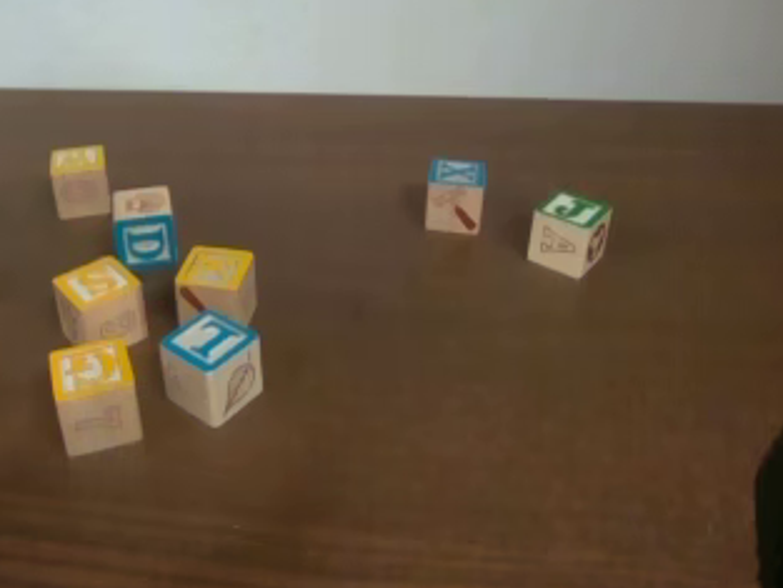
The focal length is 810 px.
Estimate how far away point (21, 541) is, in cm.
28.7
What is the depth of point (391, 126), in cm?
57.8
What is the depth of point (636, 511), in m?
0.293
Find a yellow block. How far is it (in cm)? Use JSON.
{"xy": [93, 374], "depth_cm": 31.6}
